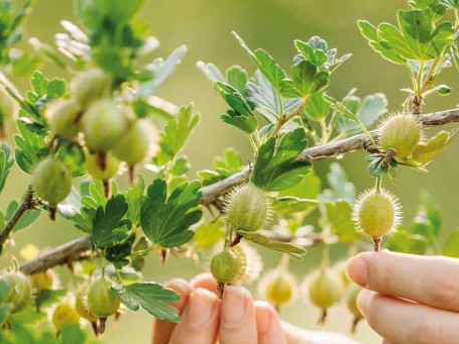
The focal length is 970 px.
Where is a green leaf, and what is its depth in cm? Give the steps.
Position in the image: (409, 36)
Endpoints: (365, 37), (453, 34)
Size in the image = sqrt((453 - 365)^2 + (37 - 34)^2) = 88 px
Physical size: about 2.8 cm
Distance = focal length * physical size / size in the image = 970 * 2.8 / 88 = 30.9 cm
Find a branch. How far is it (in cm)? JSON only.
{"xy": [329, 153], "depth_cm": 32.1}
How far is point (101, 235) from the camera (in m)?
0.30
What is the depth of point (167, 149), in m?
0.34
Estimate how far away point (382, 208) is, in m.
0.33
